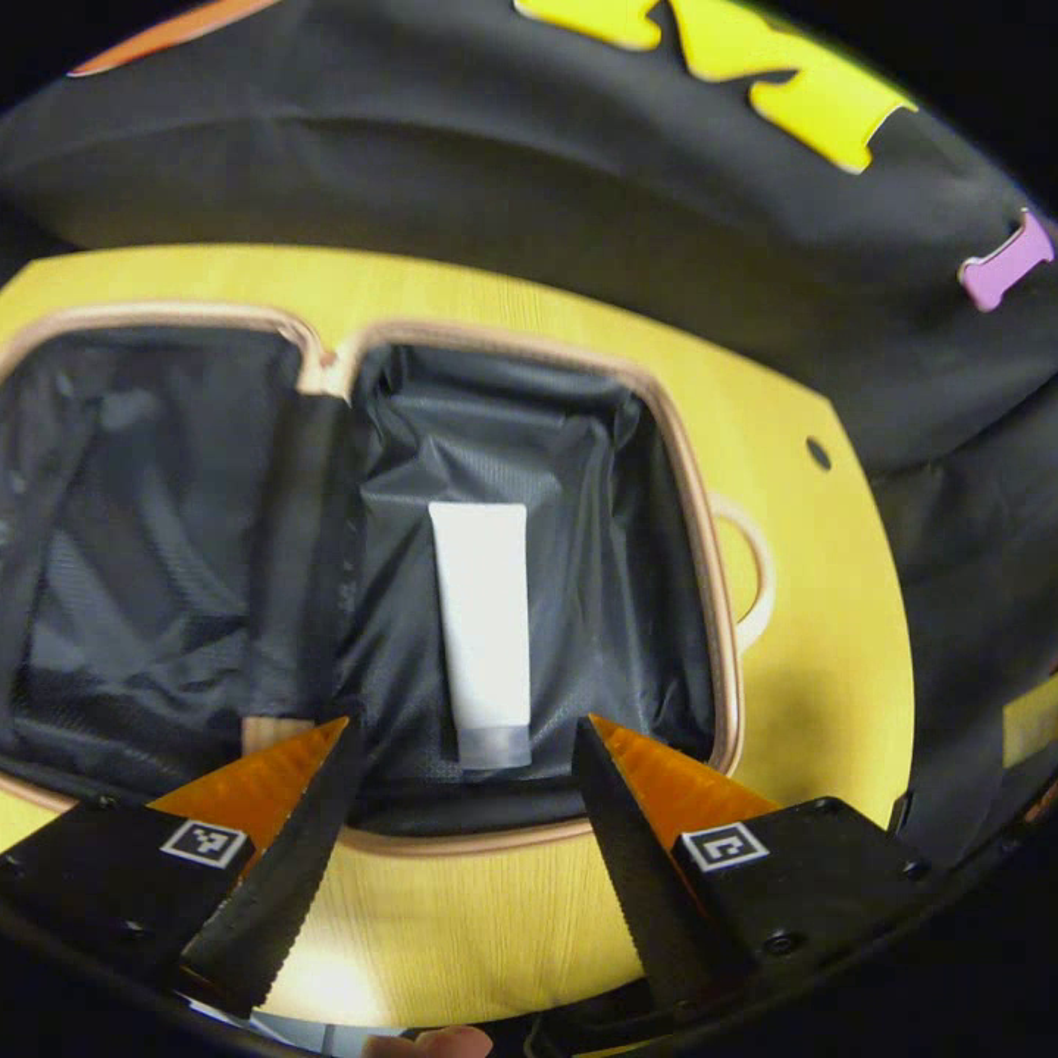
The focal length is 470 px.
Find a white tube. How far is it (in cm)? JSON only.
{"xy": [482, 625], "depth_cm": 24.9}
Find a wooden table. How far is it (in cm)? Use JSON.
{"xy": [808, 647], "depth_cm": 35.2}
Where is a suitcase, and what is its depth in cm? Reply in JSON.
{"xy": [132, 559], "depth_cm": 16.8}
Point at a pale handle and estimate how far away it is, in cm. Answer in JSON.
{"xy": [753, 573], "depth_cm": 35.4}
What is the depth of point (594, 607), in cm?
28.0
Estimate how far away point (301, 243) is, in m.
0.316
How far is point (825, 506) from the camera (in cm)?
43.4
